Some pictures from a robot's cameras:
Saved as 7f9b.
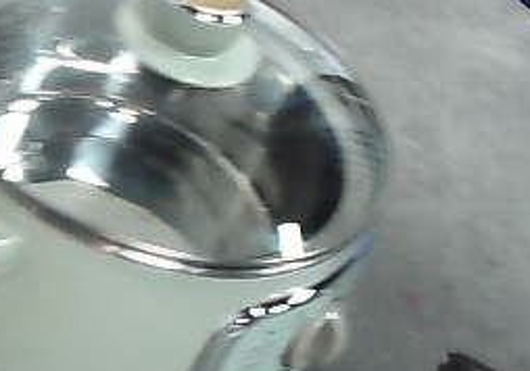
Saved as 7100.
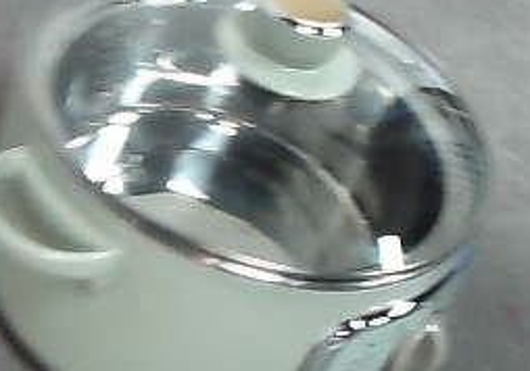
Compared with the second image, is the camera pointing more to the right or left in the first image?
Right.

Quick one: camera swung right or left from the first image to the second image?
Left.

